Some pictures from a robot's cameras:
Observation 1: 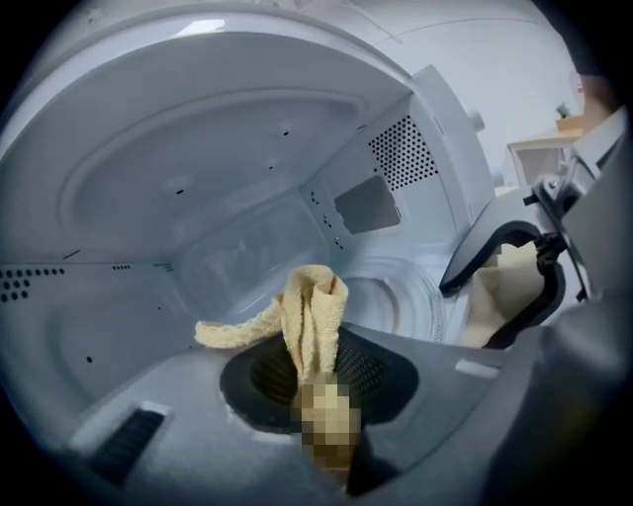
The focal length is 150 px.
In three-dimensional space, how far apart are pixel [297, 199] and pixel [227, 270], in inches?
7.5
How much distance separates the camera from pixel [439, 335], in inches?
3.2
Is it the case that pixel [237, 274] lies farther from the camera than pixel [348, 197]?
Yes
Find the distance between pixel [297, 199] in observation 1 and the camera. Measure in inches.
11.6
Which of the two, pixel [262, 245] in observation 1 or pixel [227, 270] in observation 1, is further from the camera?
pixel [262, 245] in observation 1
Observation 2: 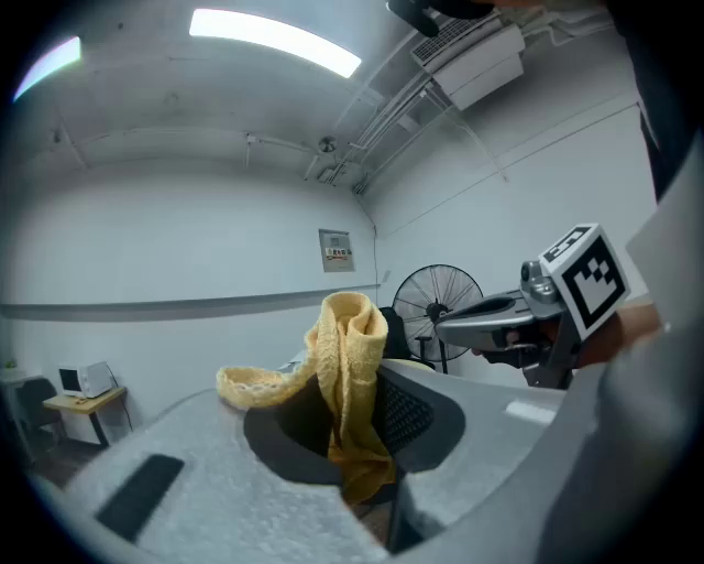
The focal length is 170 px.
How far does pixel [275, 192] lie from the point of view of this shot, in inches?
66.4
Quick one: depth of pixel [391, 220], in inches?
84.8
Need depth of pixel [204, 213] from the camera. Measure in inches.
47.4
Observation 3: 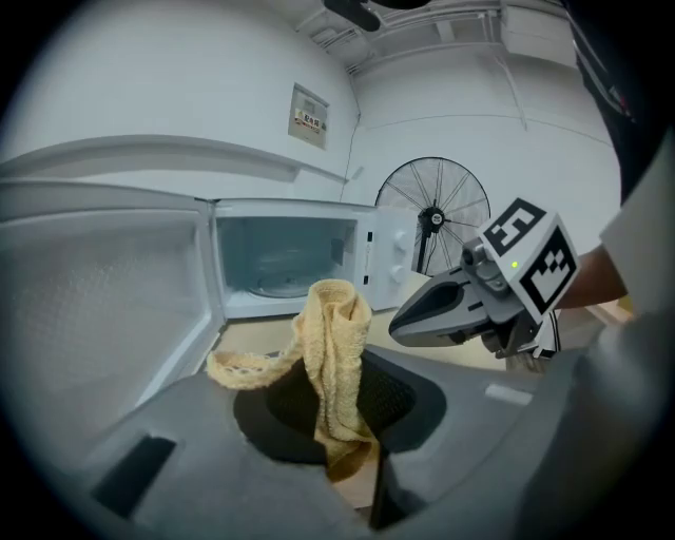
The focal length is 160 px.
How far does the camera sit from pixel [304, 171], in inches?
50.2
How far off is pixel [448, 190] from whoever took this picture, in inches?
32.1
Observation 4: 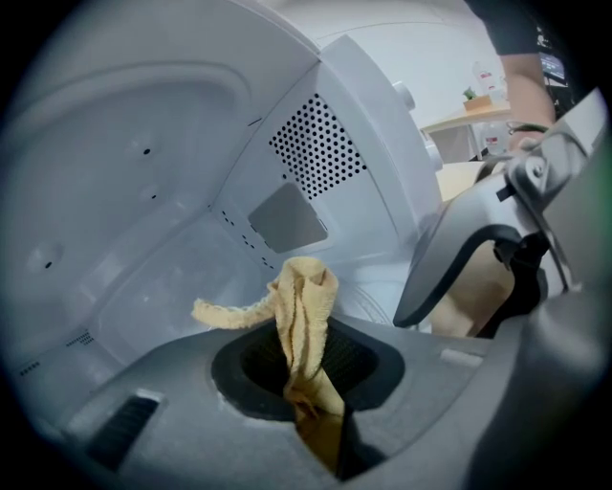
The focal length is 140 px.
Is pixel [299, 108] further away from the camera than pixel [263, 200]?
No
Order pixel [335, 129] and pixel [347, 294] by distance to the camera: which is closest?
pixel [335, 129]
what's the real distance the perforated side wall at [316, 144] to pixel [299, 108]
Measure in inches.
1.2
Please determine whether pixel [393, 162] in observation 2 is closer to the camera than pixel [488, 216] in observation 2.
No
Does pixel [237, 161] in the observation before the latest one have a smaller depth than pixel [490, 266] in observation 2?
Yes
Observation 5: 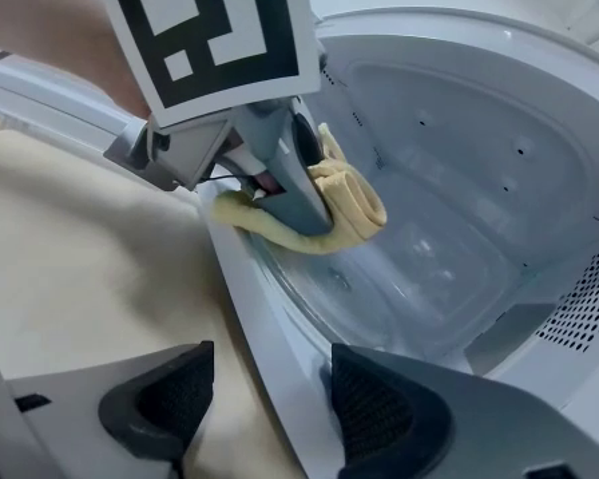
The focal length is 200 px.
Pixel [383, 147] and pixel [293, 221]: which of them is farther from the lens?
pixel [383, 147]
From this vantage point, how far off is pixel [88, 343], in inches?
2.4
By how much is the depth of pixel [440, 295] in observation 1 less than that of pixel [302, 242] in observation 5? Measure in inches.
2.5
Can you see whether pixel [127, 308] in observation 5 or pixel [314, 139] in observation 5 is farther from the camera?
pixel [314, 139] in observation 5
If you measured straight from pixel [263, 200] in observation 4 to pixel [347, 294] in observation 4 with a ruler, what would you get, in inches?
5.3
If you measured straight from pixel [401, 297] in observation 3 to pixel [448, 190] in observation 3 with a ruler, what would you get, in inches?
34.9
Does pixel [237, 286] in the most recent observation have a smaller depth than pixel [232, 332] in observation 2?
Yes
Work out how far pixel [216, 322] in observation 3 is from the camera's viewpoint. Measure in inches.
9.6
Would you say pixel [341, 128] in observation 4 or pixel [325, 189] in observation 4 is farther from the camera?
pixel [325, 189] in observation 4
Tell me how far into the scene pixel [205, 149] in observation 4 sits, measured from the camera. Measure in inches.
3.8
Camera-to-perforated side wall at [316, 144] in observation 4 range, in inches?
3.7
